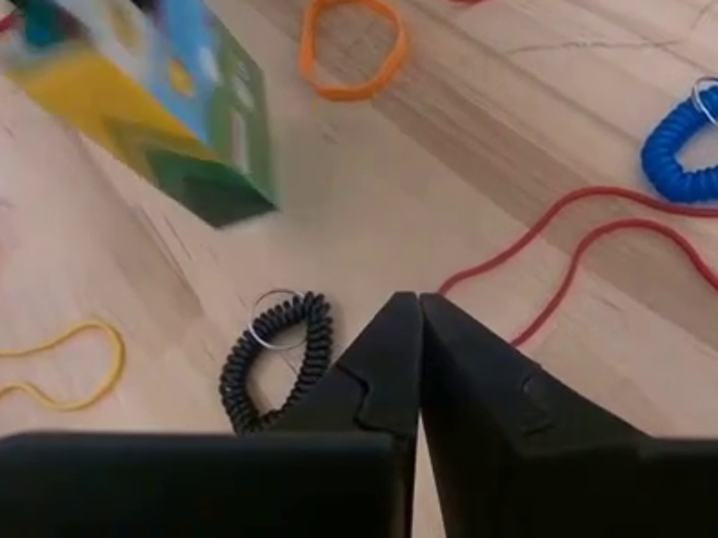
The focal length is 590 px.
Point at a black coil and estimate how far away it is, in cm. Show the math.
Pixel: (304, 309)
Edge pixels: (225, 411), (329, 307)
Size in pixels = √((329 − 225)² + (411 − 307)²) = 147 px
Real size ≈ 5.3 cm
Depth = focal length × real size ÷ size in pixels = 590 × 5.3 ÷ 147 = 21.3 cm
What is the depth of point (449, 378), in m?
0.081
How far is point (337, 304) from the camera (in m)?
0.225
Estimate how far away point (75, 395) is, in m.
0.245
